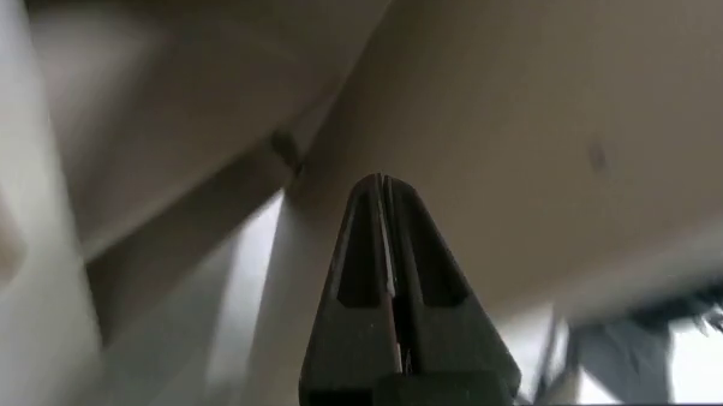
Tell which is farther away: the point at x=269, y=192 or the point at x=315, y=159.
The point at x=269, y=192
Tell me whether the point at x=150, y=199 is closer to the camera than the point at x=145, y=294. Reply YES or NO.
YES
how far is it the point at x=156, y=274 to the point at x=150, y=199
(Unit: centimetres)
Approximately 29.4cm
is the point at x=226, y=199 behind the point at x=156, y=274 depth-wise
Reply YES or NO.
YES
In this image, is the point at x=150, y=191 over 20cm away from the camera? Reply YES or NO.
YES
